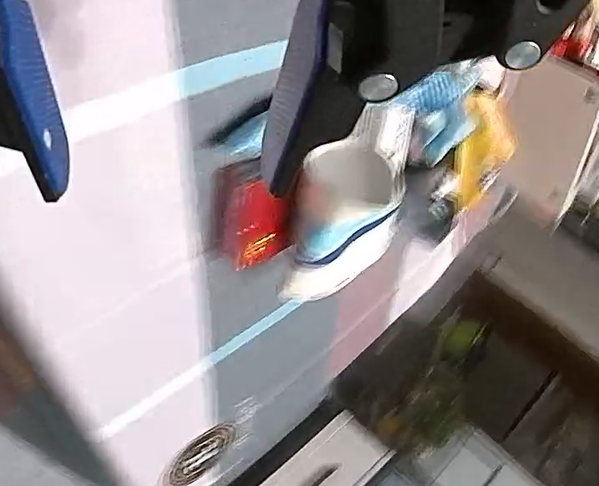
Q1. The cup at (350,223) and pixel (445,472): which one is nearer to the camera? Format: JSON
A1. {"value": "cup at (350,223)"}

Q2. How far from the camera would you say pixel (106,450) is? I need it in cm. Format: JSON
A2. {"value_cm": 31.9}

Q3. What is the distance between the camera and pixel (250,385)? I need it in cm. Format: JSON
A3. {"value_cm": 43.1}

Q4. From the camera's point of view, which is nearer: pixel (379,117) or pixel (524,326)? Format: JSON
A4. {"value": "pixel (379,117)"}

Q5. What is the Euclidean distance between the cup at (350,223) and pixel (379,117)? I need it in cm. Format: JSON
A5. {"value_cm": 10.5}

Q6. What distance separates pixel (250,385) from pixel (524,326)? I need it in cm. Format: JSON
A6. {"value_cm": 296.6}

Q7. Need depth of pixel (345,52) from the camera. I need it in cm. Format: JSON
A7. {"value_cm": 8.0}

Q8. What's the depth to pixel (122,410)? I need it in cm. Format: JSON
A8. {"value_cm": 30.7}

